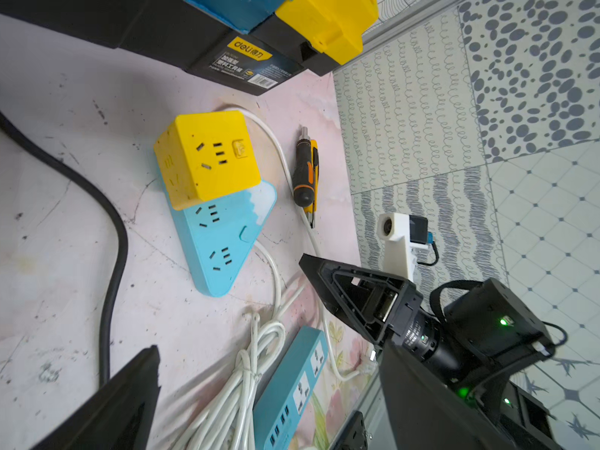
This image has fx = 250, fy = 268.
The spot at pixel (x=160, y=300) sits 0.220 m from the camera.
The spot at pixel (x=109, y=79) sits 0.202 m from the camera.
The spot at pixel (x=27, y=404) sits 0.143 m from the camera.
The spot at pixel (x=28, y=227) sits 0.150 m from the camera.
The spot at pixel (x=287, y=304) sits 0.348 m from the camera.
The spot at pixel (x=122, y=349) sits 0.191 m from the camera.
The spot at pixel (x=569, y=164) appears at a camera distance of 0.495 m.
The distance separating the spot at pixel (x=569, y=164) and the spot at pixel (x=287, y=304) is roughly 0.545 m.
